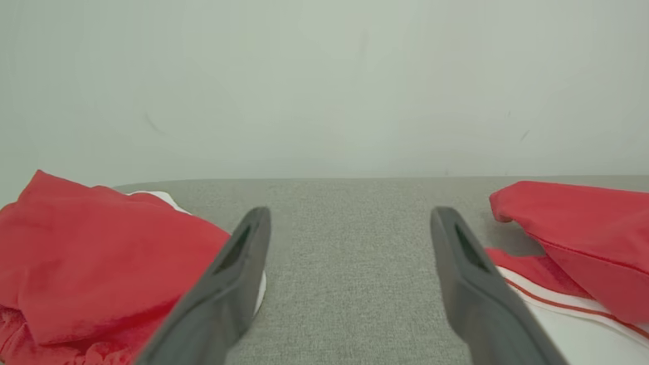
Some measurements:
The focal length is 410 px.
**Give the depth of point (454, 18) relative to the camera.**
54.1 cm

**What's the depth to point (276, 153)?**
62.3 cm

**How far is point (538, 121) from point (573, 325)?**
45.2 cm

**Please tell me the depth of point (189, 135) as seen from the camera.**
61.2 cm

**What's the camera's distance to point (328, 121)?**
60.2 cm

